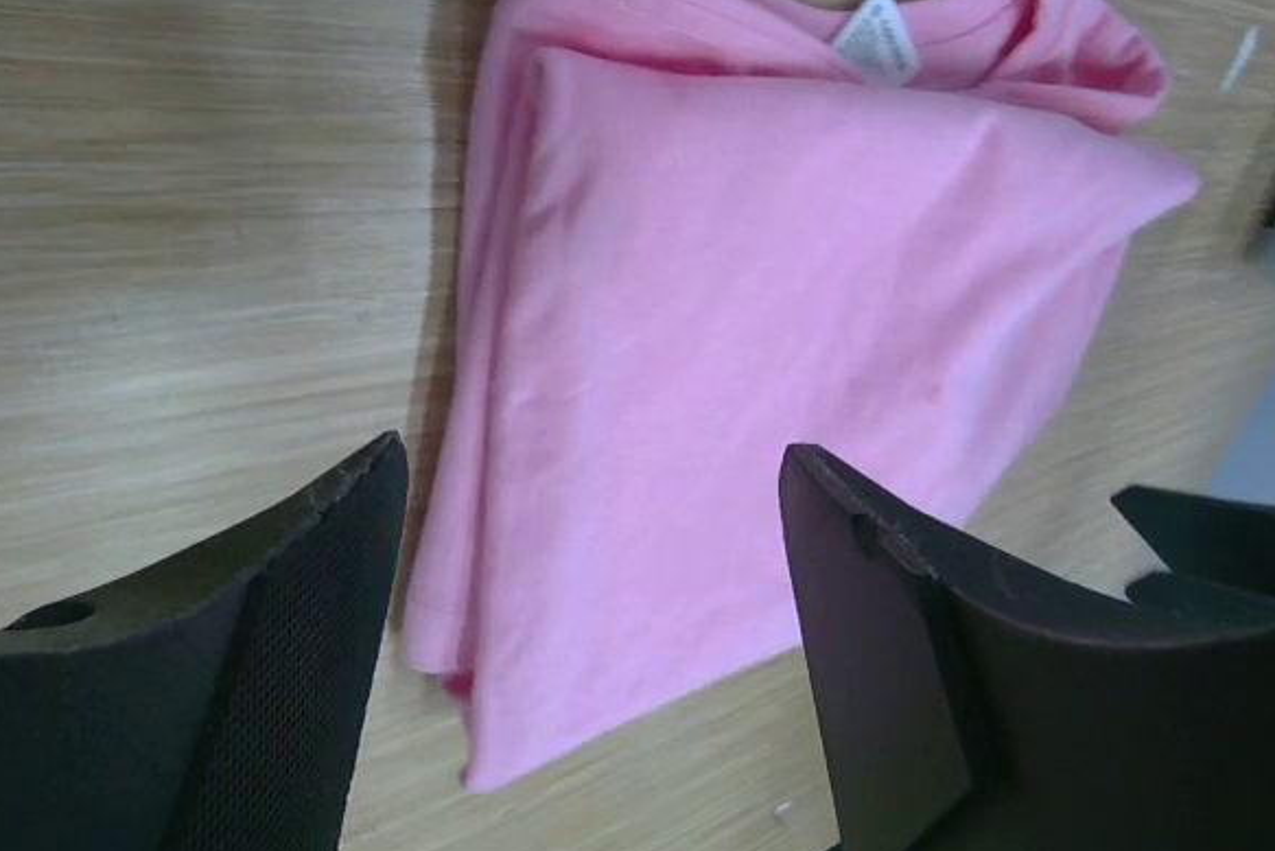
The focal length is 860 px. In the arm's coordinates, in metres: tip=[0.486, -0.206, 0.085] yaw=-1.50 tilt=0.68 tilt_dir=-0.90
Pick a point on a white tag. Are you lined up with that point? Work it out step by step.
White tag: at (871, 42)
Going straight down, the gripper lands at: (450, 315)
Gap right in the image ≈ 0.125 m
Gap up in the image ≈ 0.047 m
Image right, in the arm's axes = (cos(yaw), sin(yaw)) = (cos(-1.50), sin(-1.50)) = (0.071, -0.997)
Image up, in the arm's axes = (-sin(yaw), cos(yaw)) = (0.997, 0.071)
Move = gap right · image right + gap up · image up = 0.125 · (0.071, -0.997) + 0.047 · (0.997, 0.071) = (0.056, -0.121) m
Goal = tip + move = (0.486, -0.206) + (0.056, -0.121) = (0.542, -0.327) m
Length of the move = √(0.056² + (-0.121)²) = 0.133 m
Lined up (within 0.02 m)? 0.133 ≥ 0.02, so no
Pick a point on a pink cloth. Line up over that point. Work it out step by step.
Pink cloth: at (735, 250)
Going straight down, the gripper lands at: (450, 315)
Gap right in the image ≈ 0.063 m
Gap up in the image ≈ 0.009 m
Image right, in the arm's axes = (cos(yaw), sin(yaw)) = (cos(-1.50), sin(-1.50)) = (0.071, -0.997)
Image up, in the arm's axes = (-sin(yaw), cos(yaw)) = (0.997, 0.071)
Move = gap right · image right + gap up · image up = 0.063 · (0.071, -0.997) + 0.009 · (0.997, 0.071) = (0.013, -0.062) m
Goal = tip + move = (0.486, -0.206) + (0.013, -0.062) = (0.499, -0.268) m
Length of the move = √(0.013² + (-0.062)²) = 0.063 m
Lined up before moving (within 0.02 m)? 0.063 ≥ 0.02, so no
